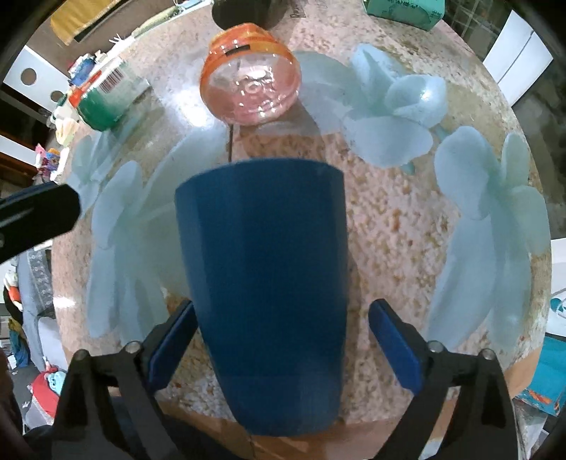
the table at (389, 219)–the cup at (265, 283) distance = 3.9 inches
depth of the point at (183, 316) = 3.6 inches
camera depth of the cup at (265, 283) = 2.4 inches
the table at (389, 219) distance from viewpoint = 4.9 inches
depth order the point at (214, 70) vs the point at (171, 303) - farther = the point at (171, 303)
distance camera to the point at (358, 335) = 4.8 inches
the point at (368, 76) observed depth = 5.4 inches
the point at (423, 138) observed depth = 5.0 inches
